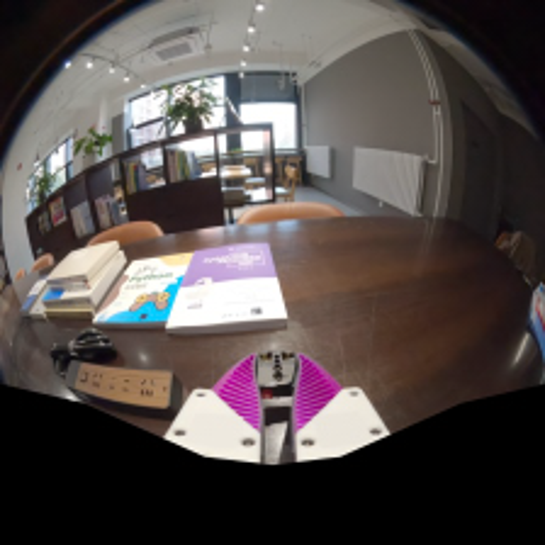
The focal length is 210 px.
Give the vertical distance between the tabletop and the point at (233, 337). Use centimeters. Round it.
About 0 cm.
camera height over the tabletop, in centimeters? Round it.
About 24 cm.
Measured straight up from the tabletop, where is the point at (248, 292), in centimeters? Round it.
About 2 cm.
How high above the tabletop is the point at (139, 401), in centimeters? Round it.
About 3 cm.
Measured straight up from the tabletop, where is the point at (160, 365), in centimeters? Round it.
About 0 cm.
